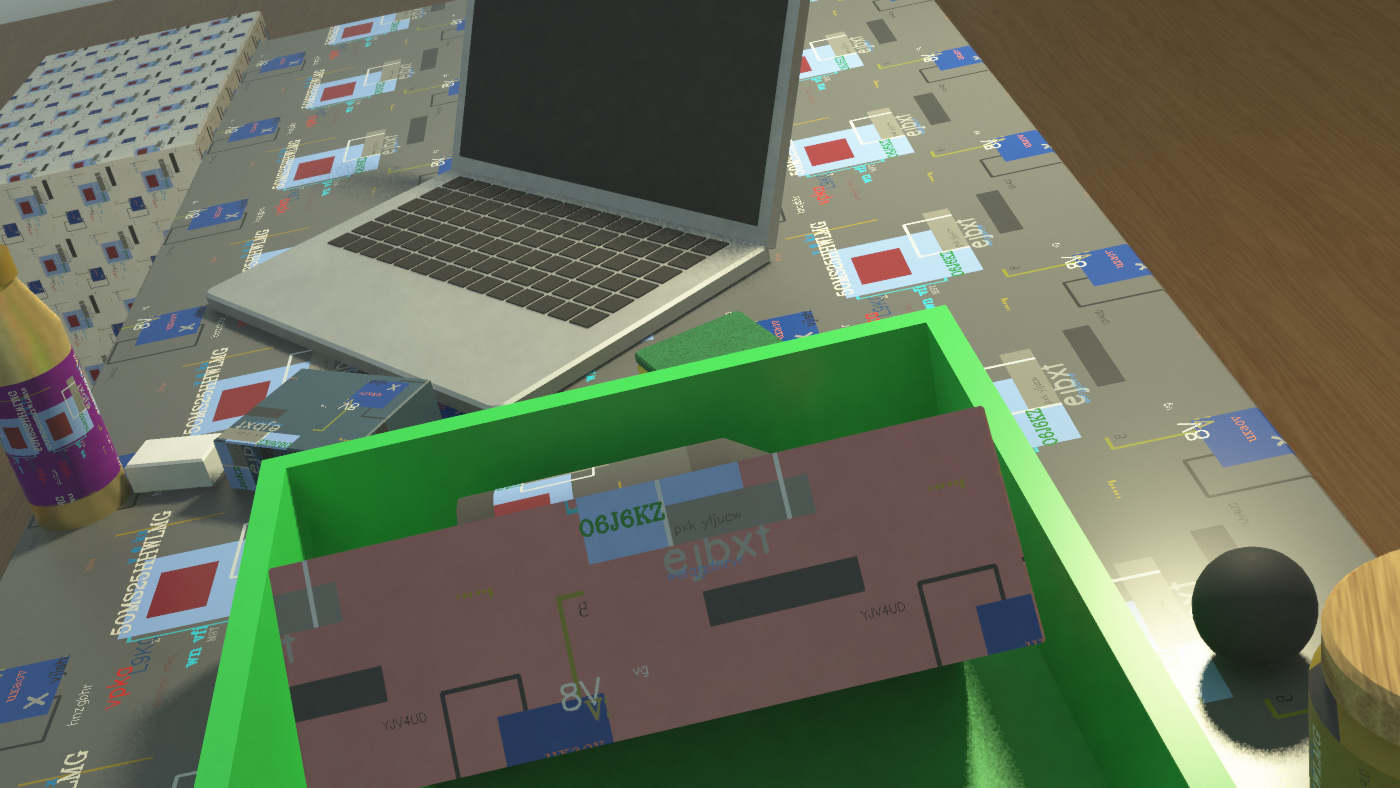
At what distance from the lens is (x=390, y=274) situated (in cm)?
102.3

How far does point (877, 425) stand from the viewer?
0.728 m

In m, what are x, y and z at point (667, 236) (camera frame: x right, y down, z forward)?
(-0.019, -0.094, 0.992)

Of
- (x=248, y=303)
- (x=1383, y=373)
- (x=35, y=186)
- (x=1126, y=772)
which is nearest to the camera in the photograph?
(x=1126, y=772)

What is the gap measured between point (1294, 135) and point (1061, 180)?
168.4cm

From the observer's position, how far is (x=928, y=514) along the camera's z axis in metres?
0.466

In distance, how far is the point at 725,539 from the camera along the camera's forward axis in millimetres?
466

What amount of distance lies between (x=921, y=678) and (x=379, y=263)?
21.26 inches

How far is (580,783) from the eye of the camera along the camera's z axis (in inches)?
23.85

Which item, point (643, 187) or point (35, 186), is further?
point (35, 186)

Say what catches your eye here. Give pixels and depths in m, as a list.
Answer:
- ball (1254, 607): 0.572 m
- block (175, 464): 0.851 m

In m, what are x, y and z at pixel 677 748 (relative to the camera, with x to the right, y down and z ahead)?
(-0.008, 0.130, 0.612)

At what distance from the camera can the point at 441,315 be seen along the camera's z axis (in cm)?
95.7

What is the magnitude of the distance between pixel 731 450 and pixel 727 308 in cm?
26.9

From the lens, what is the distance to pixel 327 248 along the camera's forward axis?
3.541ft

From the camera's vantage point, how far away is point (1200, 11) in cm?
304.7

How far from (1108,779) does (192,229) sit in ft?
2.778

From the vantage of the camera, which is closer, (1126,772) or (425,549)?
(425,549)
